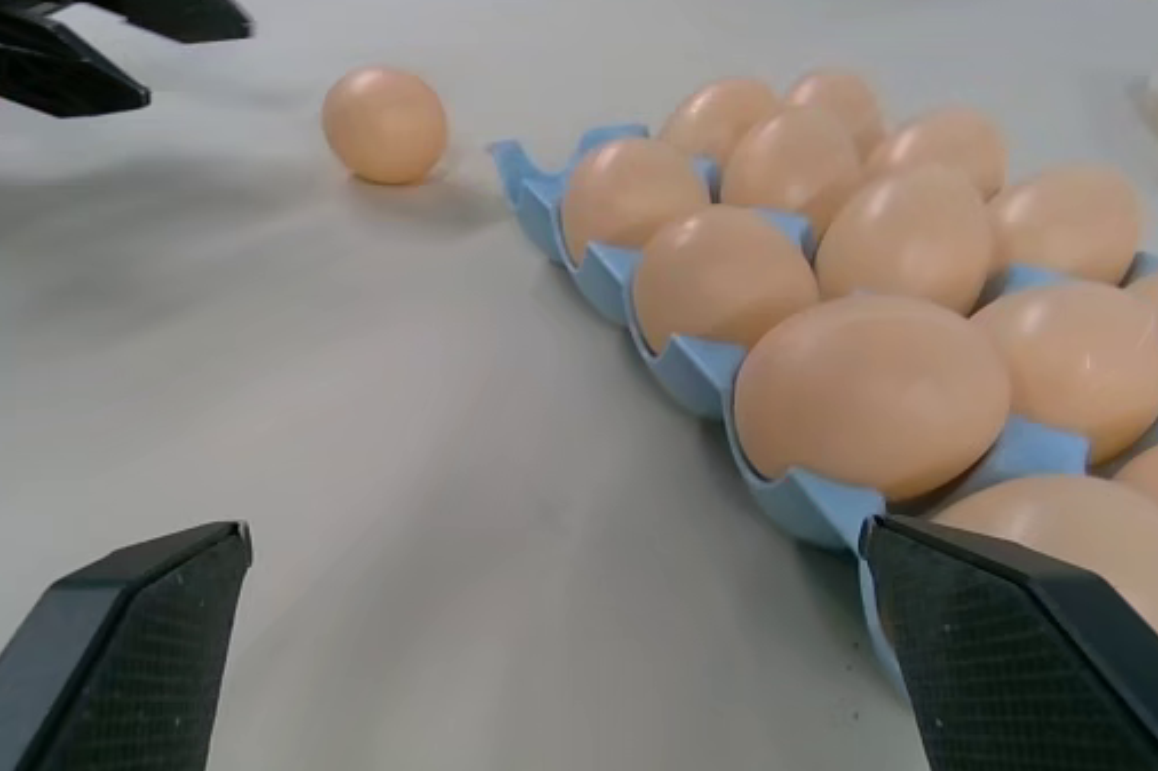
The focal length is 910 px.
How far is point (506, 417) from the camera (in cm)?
23.4
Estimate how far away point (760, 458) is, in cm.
18.1
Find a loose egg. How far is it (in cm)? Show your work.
Location: (383, 122)
Opposite edges: (323, 125), (447, 125)
Span in the image = 447 - 323 = 124 px
Physical span ≈ 4.5 cm
Distance = focal length × physical span / span in the image = 910 × 4.5 / 124 = 33.0 cm
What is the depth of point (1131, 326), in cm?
18.6
